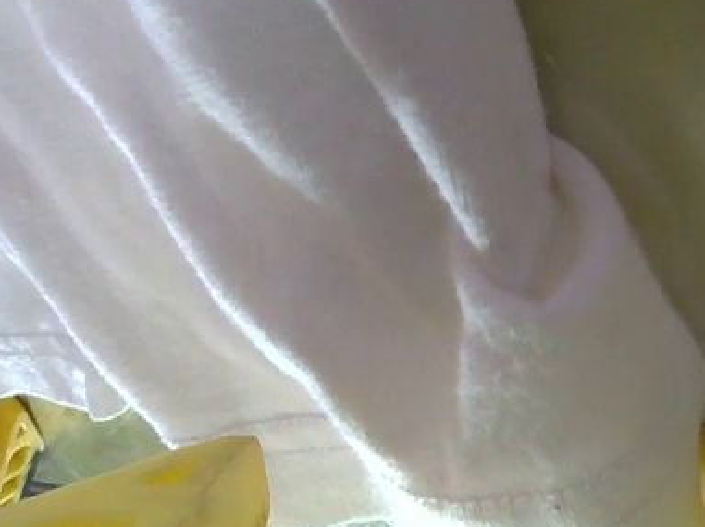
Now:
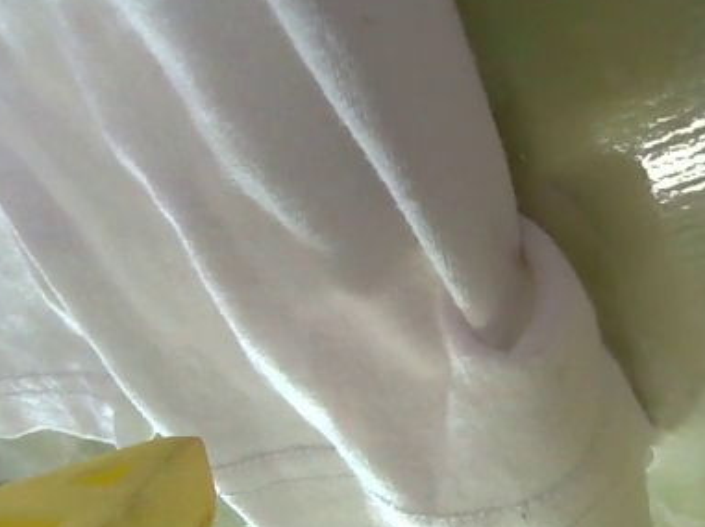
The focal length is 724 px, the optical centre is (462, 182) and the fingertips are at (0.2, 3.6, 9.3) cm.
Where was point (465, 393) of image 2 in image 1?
[484, 353]
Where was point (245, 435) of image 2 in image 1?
[221, 402]
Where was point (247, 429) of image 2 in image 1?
[223, 396]
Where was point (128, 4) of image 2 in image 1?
out of view
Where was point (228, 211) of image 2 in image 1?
[186, 134]
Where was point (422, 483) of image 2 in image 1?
[431, 460]
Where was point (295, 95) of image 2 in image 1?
out of view
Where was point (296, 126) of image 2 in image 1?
[258, 15]
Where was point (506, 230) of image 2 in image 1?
[531, 146]
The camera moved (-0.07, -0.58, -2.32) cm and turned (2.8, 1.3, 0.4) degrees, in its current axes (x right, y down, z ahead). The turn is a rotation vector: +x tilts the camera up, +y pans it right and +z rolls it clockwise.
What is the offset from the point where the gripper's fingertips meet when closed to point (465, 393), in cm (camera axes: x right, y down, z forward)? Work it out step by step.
In image 1: (484, 353)
Lens distortion: small
With the camera's turn undone = (484, 353) rotated by (-2.8, -1.3, -0.4) degrees = (469, 391)
Shift in x = 469 − 465 = 4 px, too small to triangulate
Estimated depth ≈ 9.5 cm
Right of the camera = (x − centre x) × depth ÷ focal length = (465 − 462) × 9.5 ÷ 724 = 0.0 cm
Down from the camera = (y − centre y) × depth ÷ focal length = (393 − 182) × 9.5 ÷ 724 = 2.8 cm
From the fingertips = (right, down, depth) − fingertips = (0.0, 2.8, 9.5) − (0.2, 3.6, 9.3) = (-0.2, -0.8, 0.2) cm
Between the fingers? maybe
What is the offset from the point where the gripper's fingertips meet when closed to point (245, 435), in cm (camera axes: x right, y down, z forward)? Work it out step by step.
In image 1: (221, 402)
Lens distortion: small
With the camera's turn undone = (221, 402) rotated by (-2.8, -1.3, -0.4) degrees = (200, 445)
Shift in x = 200 − 245 = -45 px
Pixels from centre = 200 − 462 = -262 px
Depth = (focal length × move right − pixels from centre × move ahead) ÷ shift = (724 × (-0.07) − (-262) × (-2.32)) ÷ (-45) = (-50.68 − 607.84) ÷ (-45) = -658.52 ÷ (-45) = 14.6 cm
Right of the camera = (x − centre x) × depth ÷ focal length = (245 − 462) × 14.6 ÷ 724 = -4.4 cm
Down from the camera = (y − centre y) × depth ÷ focal length = (435 − 182) × 14.6 ÷ 724 = 5.1 cm
From the fingertips = (right, down, depth) − fingertips = (-4.4, 5.1, 14.6) − (0.2, 3.6, 9.3) = (-4.6, 1.5, 5.3) cm
Between the fingers? no
